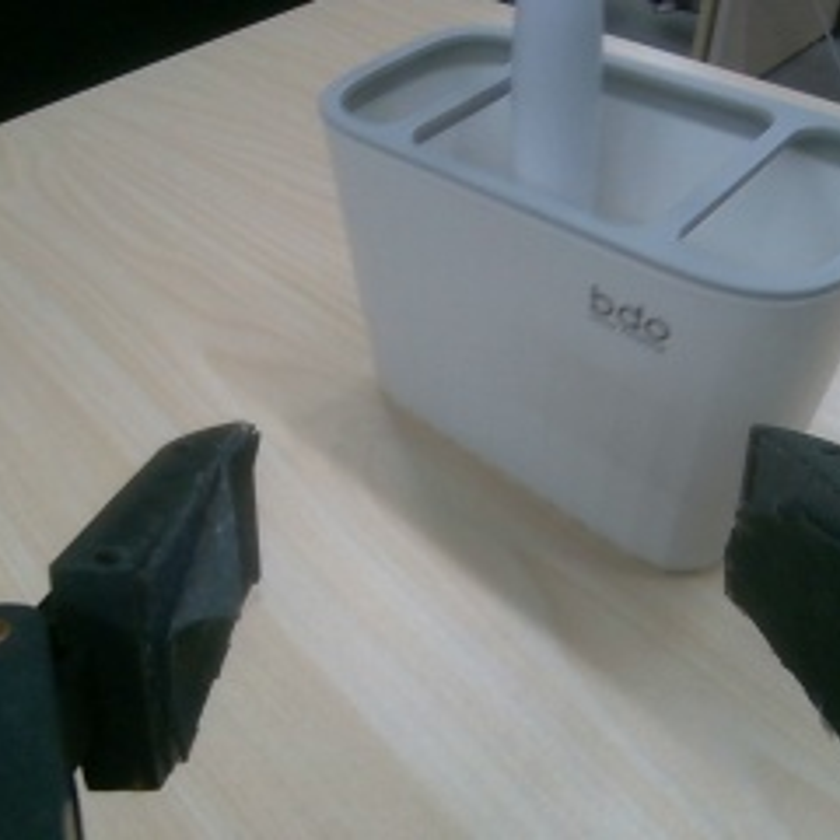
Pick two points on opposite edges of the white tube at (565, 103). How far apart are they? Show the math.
Physical size ≈ 2.3 cm
Edge pixels: (512, 103), (600, 103)
Size in the image = 600 − 512 = 88 px
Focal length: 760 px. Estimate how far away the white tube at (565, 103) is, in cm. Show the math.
Distance from the camera = focal length × physical size ÷ size in the image = 760 × 2.3 ÷ 88 = 19.9 cm
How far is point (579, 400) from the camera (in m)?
0.201
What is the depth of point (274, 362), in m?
0.306
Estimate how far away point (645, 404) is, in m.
0.185
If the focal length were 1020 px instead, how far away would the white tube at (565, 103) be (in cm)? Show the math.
Distance from the camera = focal length × physical size ÷ size in the image = 1020 × 2.3 ÷ 88 = 26.7 cm
